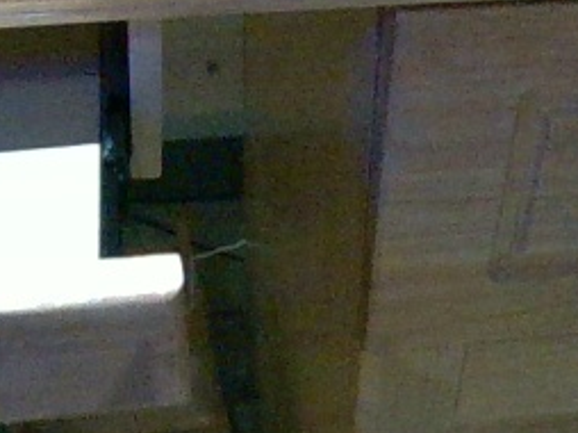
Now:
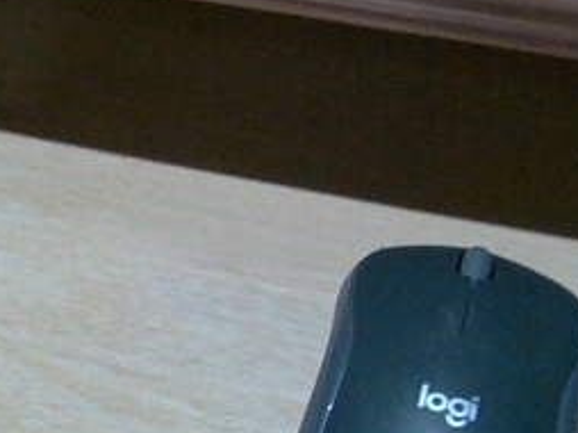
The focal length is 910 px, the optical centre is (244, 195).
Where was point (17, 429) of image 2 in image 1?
out of view
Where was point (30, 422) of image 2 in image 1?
out of view
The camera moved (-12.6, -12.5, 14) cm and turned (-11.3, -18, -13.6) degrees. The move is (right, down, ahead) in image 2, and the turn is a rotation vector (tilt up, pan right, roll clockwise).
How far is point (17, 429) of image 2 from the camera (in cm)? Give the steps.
In image 1: out of view, so can't triangulate
Depth by eye ≈ 21.4 cm
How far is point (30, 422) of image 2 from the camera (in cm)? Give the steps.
In image 1: out of view, so can't triangulate
Depth by eye ≈ 21.5 cm
